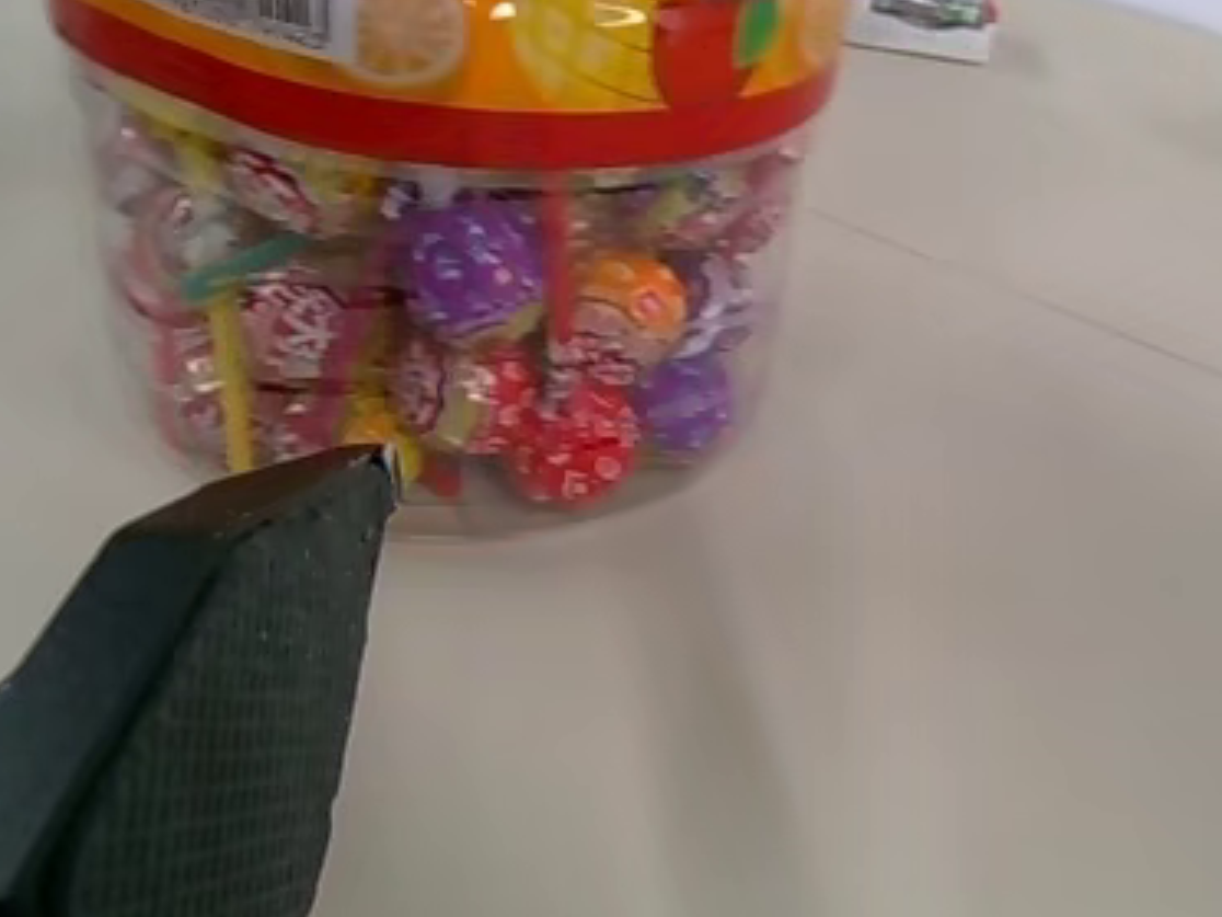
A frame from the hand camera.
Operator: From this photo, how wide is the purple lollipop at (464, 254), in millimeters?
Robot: The purple lollipop at (464, 254) is approximately 23 millimetres in width.
